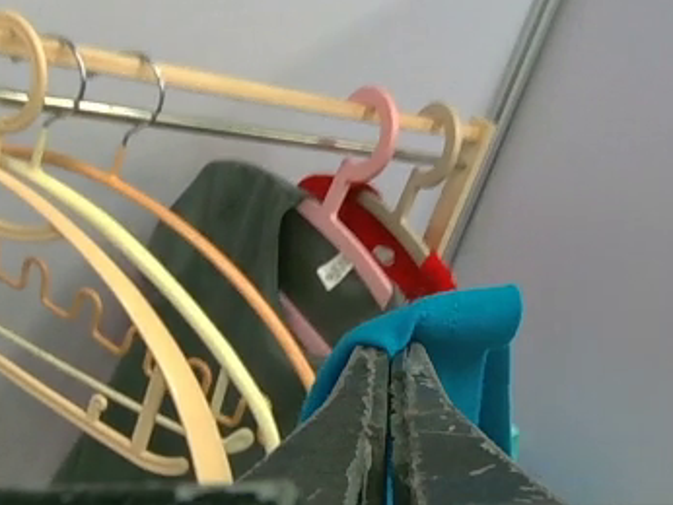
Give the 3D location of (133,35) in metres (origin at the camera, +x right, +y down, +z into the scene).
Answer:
(-0.193, -0.207, 0.742)

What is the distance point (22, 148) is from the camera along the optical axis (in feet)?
1.501

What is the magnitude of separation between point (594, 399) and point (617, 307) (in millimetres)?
127

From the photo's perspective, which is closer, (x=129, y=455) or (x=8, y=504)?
(x=8, y=504)

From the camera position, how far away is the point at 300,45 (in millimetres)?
864

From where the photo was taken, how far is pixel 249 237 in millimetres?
711

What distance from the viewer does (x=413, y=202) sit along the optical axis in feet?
2.327

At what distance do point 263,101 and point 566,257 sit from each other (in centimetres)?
64.0

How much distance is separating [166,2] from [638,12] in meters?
0.613

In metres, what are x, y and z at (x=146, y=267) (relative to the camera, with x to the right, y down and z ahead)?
(-0.098, 0.008, 0.402)

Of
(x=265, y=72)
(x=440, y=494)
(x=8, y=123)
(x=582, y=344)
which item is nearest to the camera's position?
(x=440, y=494)

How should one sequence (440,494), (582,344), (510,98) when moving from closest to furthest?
(440,494) → (582,344) → (510,98)

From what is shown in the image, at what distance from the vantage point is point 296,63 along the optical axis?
0.870 metres

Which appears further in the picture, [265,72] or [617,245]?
[617,245]

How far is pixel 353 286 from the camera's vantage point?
0.621 metres

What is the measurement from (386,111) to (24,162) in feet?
0.893

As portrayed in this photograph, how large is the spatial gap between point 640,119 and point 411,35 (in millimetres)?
320

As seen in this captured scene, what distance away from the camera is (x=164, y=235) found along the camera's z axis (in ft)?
2.716

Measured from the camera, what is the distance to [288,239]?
0.681 m

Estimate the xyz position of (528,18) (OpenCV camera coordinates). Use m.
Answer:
(0.274, -0.334, 1.070)

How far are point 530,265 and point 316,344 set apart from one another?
1.747 ft

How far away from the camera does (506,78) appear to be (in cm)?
109.5

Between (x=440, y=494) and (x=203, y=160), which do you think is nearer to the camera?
(x=440, y=494)
